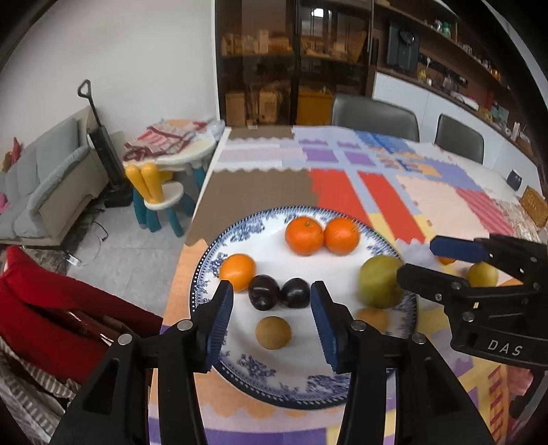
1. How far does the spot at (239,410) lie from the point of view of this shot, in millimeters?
117 mm
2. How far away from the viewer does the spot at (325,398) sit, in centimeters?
11.3 cm
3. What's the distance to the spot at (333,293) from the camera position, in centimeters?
19.0 cm
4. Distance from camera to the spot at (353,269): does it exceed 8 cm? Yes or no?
yes
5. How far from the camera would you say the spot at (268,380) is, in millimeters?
127 mm
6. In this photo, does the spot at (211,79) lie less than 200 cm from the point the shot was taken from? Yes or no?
yes
